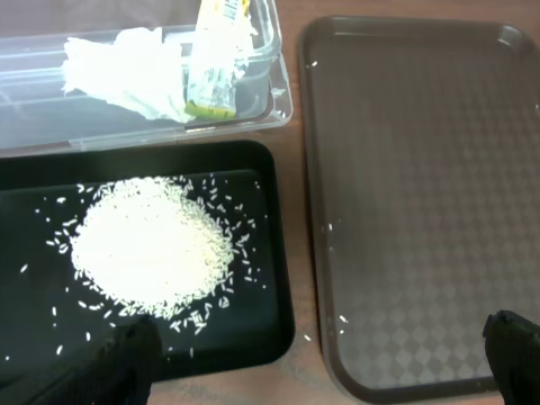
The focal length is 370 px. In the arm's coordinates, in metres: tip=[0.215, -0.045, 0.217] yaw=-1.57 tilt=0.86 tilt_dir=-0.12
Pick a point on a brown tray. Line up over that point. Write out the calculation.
Brown tray: pixel (460, 235)
Spot straight below the gripper: (281, 347)
Error right in the picture ≈ 0.172 m
Error up in the picture ≈ 0.104 m
Picture right, in the arm's axes = (cos(yaw), sin(yaw)) = (cos(-1.57), sin(-1.57)) = (0.001, -1.000)
Picture up, in the arm's axes = (-sin(yaw), cos(yaw)) = (1.000, 0.001)
Move = error right · picture right + error up · picture up = 0.172 · (0.001, -1.000) + 0.104 · (1.000, 0.001) = (0.104, -0.172) m
Target = tip + move = (0.215, -0.045) + (0.104, -0.172) = (0.319, -0.217) m
Length of the move = √(0.104² + (-0.172)²) = 0.201 m
Lined up already (within 0.02 m)? 0.201 ≥ 0.02, so no
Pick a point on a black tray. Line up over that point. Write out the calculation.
Black tray: pixel (8, 297)
Spot straight below the gripper: (281, 347)
Error right in the picture ≈ -0.222 m
Error up in the picture ≈ 0.035 m
Picture right, in the arm's axes = (cos(yaw), sin(yaw)) = (cos(-1.57), sin(-1.57)) = (0.001, -1.000)
Picture up, in the arm's axes = (-sin(yaw), cos(yaw)) = (1.000, 0.001)
Move = error right · picture right + error up · picture up = -0.222 · (0.001, -1.000) + 0.035 · (1.000, 0.001) = (0.035, 0.222) m
Target = tip + move = (0.215, -0.045) + (0.035, 0.222) = (0.250, 0.177) m
Length of the move = √(0.035² + 0.222²) = 0.225 m
Lined up already (within 0.02 m)? 0.225 ≥ 0.02, so no
